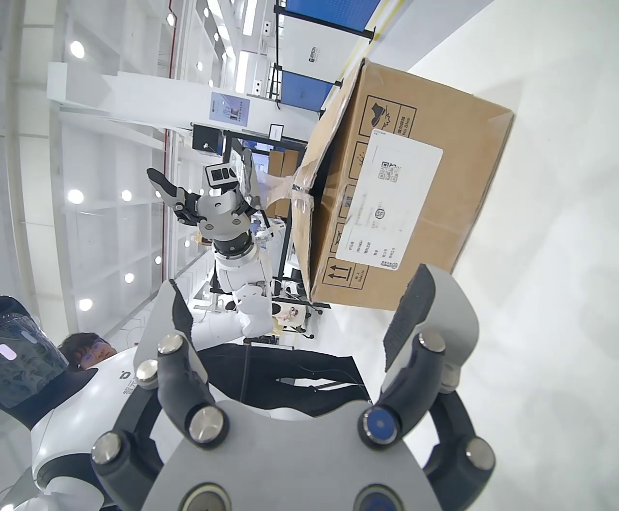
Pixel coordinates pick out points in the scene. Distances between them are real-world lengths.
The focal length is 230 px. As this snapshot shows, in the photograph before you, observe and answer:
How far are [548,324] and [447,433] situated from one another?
16.9 centimetres

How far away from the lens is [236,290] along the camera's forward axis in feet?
1.457

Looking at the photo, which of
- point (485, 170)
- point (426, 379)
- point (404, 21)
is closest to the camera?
point (426, 379)

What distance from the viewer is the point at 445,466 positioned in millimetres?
62

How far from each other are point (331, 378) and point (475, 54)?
123.3cm

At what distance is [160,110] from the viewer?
162.10 inches

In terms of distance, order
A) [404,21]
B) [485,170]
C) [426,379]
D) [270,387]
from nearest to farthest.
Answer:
1. [426,379]
2. [485,170]
3. [270,387]
4. [404,21]

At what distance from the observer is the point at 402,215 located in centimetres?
24.7

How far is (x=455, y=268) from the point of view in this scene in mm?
271

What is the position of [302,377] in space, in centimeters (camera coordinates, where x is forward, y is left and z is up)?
(111.6, 0.9, -57.9)

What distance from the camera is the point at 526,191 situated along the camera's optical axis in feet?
0.641

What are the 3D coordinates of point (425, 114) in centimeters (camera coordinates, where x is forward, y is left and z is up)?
(21.3, -11.5, 13.2)

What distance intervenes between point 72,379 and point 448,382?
661mm

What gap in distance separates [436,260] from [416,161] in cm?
11.5

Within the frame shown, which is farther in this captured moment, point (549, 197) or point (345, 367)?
point (345, 367)

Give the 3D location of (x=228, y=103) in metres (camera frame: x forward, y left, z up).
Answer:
(4.161, 1.362, 2.758)

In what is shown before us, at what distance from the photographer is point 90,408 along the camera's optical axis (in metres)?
0.387

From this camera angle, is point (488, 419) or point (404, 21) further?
point (404, 21)

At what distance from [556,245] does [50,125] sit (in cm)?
543.2

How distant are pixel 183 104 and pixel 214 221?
5094 mm

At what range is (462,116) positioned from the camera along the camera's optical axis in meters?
0.215

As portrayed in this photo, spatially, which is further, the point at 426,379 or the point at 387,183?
the point at 387,183

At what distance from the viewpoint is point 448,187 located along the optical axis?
23.9 centimetres
